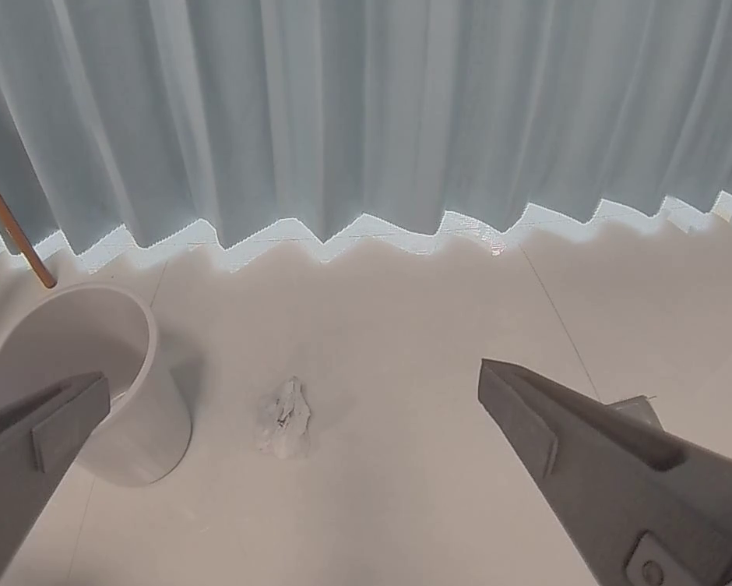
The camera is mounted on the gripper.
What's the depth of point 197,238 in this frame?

86.4 centimetres

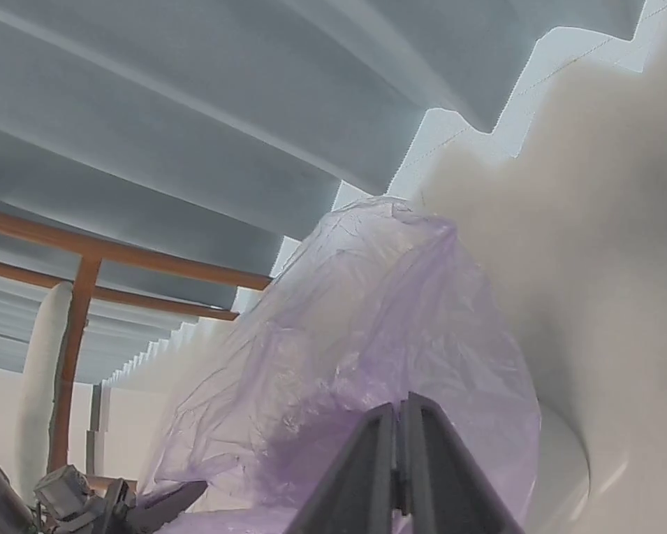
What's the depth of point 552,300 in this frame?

34.6 centimetres

